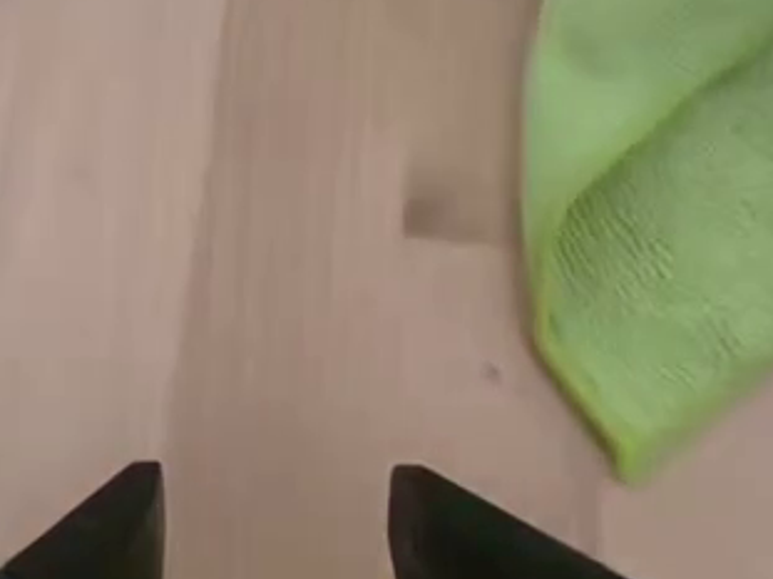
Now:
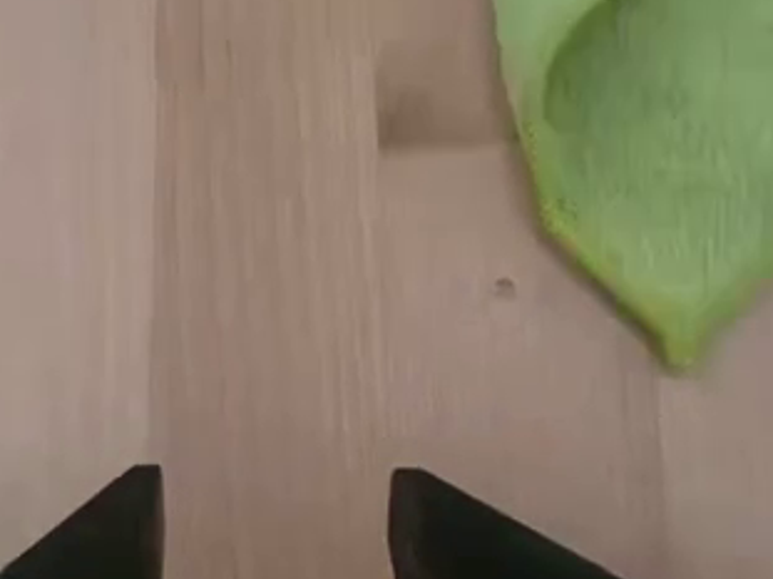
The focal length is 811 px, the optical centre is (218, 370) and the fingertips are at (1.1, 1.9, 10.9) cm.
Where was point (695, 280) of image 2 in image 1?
[648, 398]
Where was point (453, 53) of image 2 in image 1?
[478, 164]
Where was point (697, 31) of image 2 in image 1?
[685, 194]
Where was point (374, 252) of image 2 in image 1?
[388, 329]
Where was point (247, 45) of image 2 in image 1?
[301, 118]
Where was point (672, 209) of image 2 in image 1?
[641, 335]
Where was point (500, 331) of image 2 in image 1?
[485, 409]
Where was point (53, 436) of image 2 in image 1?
[78, 434]
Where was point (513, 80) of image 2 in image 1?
[529, 202]
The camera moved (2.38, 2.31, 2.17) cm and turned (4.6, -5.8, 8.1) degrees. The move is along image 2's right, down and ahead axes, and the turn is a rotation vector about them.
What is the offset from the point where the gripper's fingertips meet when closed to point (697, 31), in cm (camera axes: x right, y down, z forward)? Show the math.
Same point in image 1: (685, 194)
Lens distortion: small
With the camera's turn undone = (685, 194) rotated by (-4.6, 5.8, -8.1) degrees = (764, 179)
Disparity in y = 179 - 31 = 148 px
Pixels from centre = 179 - 370 = -191 px
Depth = (focal length * move down - pixels from centre * move ahead) / disparity = (811 * 2.31 - (-191) * 2.17) / 148 = (1873.41 - (-414.47)) / 148 = 2287.88 / 148 = 15.5 cm
Right of the camera = (x - centre x) * depth / focal length = (697 - 218) * 15.5 / 811 = 9.2 cm
Down from the camera = (y - centre y) * depth / focal length = (31 - 370) * 15.5 / 811 = -6.5 cm
Offset = (right, down, depth) - fingertips = (9.2, -6.5, 15.5) - (1.1, 1.9, 10.9) = (8.1, -8.4, 4.6) cm
Is that point where the fingertips would close? no
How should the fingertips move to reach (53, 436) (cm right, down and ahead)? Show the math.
Same point in image 1: (78, 434)
Lens distortion: small
With the camera's turn undone = (78, 434) rotated by (-4.6, 5.8, -8.1) degrees = (175, 512)
Disparity in x = 175 - 53 = 122 px
Pixels from centre = 175 - 218 = -43 px
Depth = (focal length * move right - pixels from centre * move ahead) / disparity = (811 * 2.38 - (-43) * 2.17) / 122 = (1930.18 - (-93.31)) / 122 = 2023.49 / 122 = 16.6 cm
Right of the camera = (x - centre x) * depth / focal length = (53 - 218) * 16.6 / 811 = -3.4 cm
Down from the camera = (y - centre y) * depth / focal length = (436 - 370) * 16.6 / 811 = 1.4 cm
Offset = (right, down, depth) - fingertips = (-3.4, 1.4, 16.6) - (1.1, 1.9, 10.9) = (-4.5, -0.5, 5.7) cm
Is that point where the fingertips would close? no
